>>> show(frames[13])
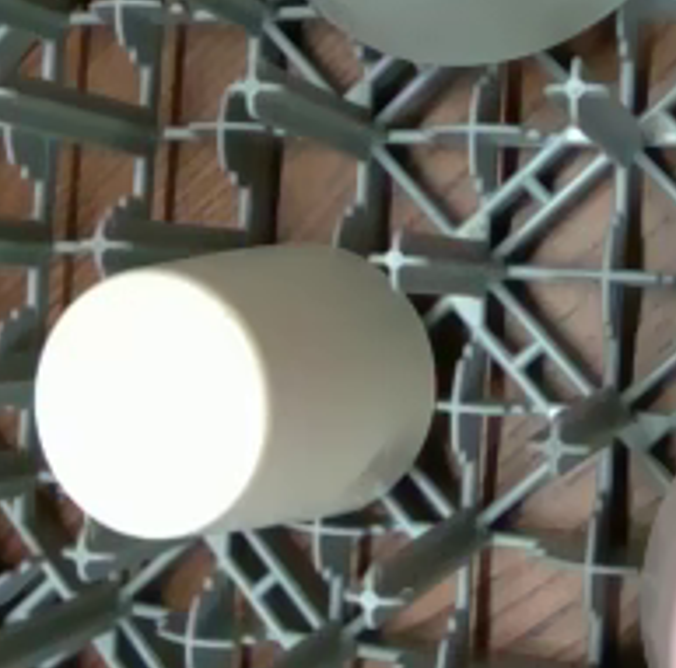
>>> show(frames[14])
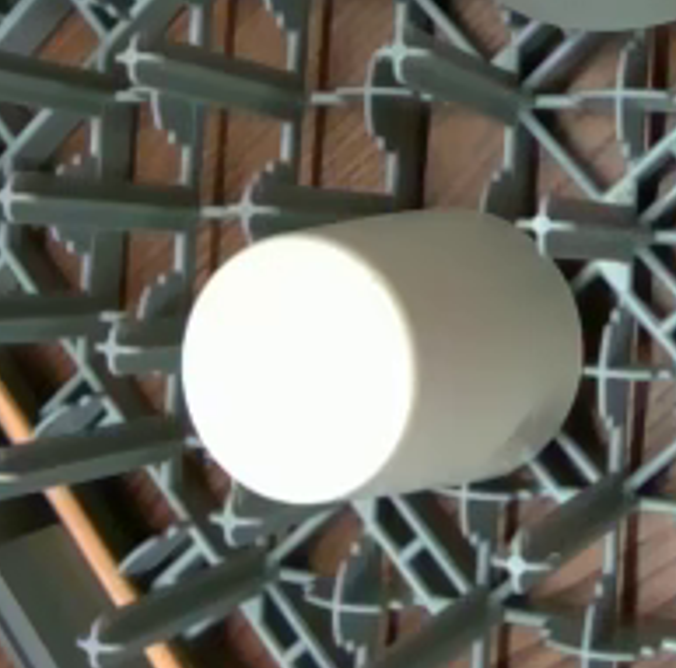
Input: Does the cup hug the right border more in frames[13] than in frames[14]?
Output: No.
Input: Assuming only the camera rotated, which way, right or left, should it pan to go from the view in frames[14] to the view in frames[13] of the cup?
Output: Right.
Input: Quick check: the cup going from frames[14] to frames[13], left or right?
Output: Left.
